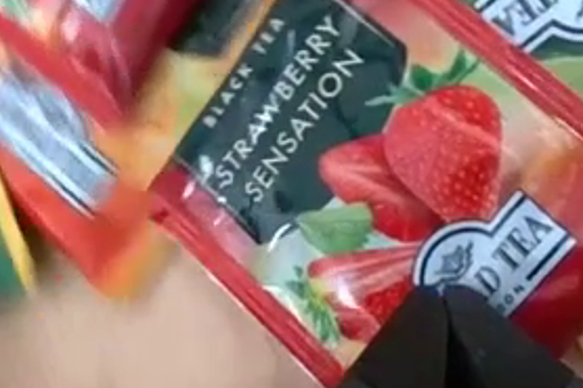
- the red strawberry sachet at [393, 164] width, estimated: 7.0 centimetres
